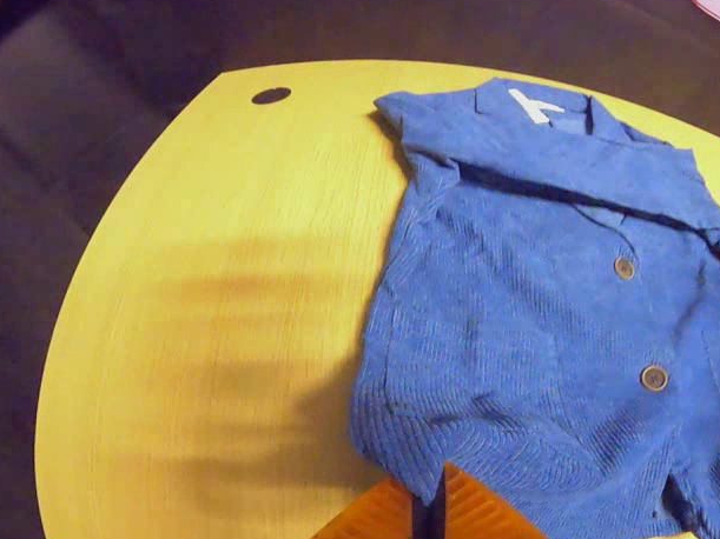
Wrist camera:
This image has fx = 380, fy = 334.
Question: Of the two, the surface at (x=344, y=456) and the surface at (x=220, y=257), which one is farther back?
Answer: The surface at (x=220, y=257).

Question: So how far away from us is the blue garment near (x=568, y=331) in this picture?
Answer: About 230 millimetres.

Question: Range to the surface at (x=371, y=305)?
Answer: About 250 millimetres.

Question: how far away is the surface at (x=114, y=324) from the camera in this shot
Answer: About 279 millimetres.

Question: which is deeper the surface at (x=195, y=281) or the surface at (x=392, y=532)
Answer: The surface at (x=195, y=281).

